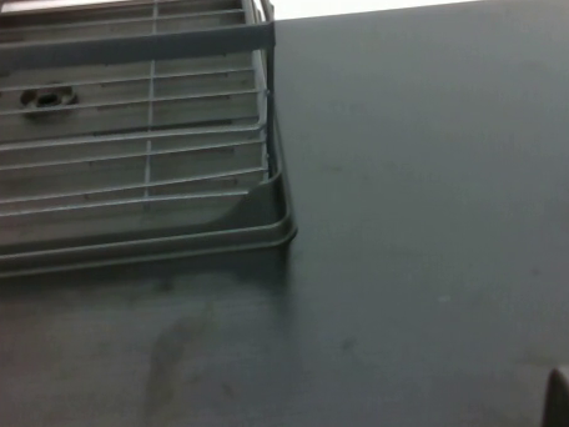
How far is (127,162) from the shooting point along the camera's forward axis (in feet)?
1.482

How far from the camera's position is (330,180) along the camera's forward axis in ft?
1.420

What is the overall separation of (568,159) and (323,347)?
0.656 ft

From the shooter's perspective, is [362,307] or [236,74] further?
[236,74]

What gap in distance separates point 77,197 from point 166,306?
10.0 cm

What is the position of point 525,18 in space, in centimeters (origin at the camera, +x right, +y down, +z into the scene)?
(18.0, -14.6, 56.7)

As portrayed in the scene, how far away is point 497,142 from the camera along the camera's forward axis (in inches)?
17.93

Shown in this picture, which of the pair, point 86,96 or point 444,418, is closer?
point 444,418

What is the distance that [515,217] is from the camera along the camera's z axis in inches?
15.95

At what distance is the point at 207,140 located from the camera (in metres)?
0.469

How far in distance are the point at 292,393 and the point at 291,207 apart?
4.30 inches

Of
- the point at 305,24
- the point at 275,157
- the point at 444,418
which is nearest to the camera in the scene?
the point at 444,418

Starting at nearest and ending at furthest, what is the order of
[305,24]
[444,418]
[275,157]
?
[444,418] → [275,157] → [305,24]

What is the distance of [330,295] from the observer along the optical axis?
36.8cm

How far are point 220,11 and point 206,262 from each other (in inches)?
10.51

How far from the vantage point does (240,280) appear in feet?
1.238

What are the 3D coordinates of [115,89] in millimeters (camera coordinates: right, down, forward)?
(-112, -83, 508)

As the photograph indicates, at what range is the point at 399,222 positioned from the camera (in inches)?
15.93

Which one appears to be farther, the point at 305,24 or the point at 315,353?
the point at 305,24

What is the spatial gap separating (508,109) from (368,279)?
0.176 m

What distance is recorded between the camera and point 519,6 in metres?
0.580

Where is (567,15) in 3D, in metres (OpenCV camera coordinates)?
(0.211, -0.148, 0.567)
